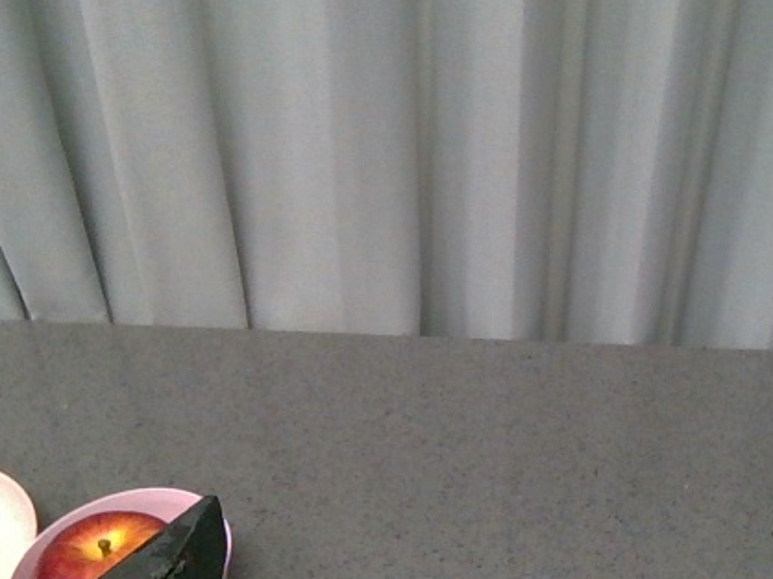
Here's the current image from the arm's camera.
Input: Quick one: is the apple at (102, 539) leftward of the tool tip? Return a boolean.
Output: True
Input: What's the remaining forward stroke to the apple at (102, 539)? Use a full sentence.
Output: For the fingertips to be even with the apple at (102, 539), the arm must advance 9 in.
